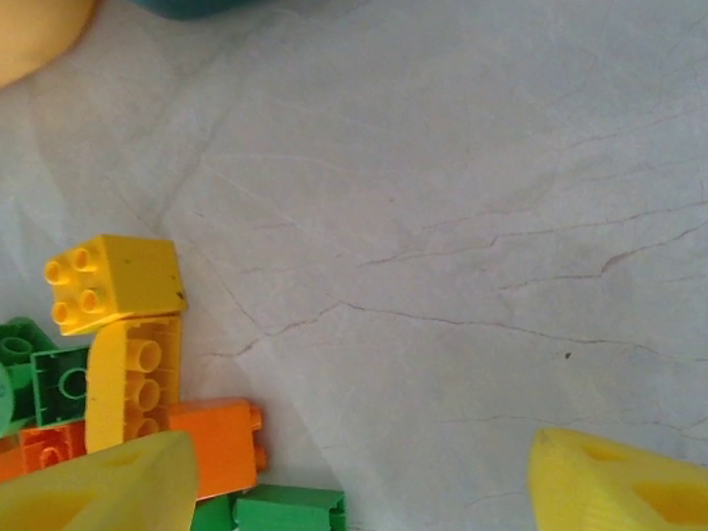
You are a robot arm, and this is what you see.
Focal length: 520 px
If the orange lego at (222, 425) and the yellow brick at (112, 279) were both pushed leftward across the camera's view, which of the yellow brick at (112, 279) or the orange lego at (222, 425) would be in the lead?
The yellow brick.
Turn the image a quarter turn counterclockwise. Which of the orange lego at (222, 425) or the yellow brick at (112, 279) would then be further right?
The orange lego.
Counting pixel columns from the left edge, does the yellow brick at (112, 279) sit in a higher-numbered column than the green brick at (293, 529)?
No.
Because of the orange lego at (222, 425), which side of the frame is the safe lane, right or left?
Right.
